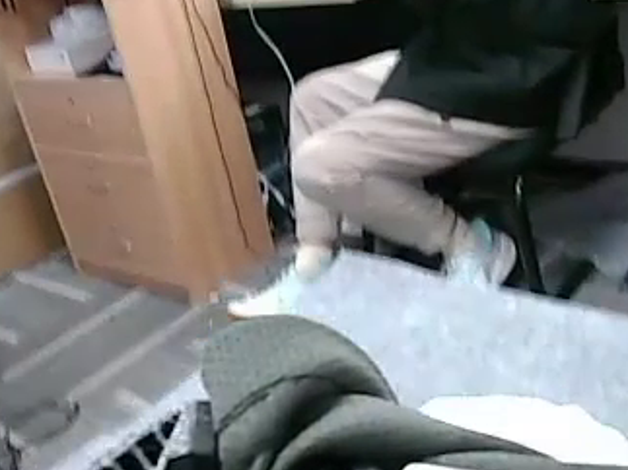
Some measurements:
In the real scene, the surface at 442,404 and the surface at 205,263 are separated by 162 cm, point to point.
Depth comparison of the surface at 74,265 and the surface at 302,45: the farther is the surface at 74,265.
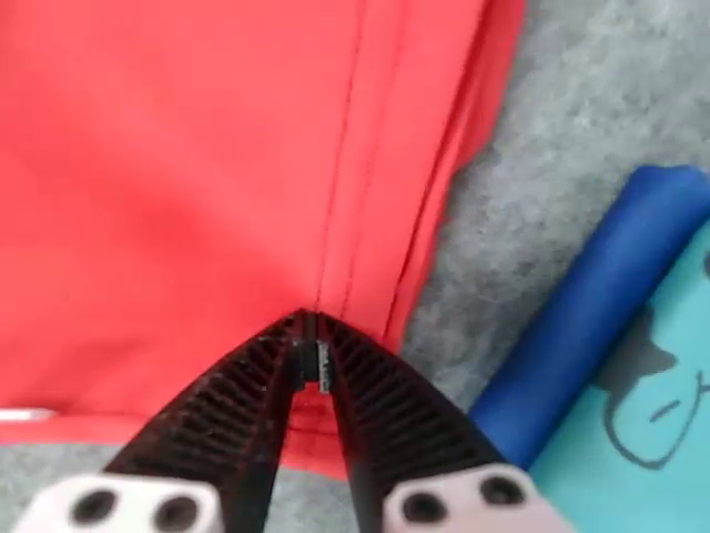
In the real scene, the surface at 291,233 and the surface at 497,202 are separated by 5 cm, point to point.
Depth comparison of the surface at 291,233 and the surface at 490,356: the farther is the surface at 490,356.
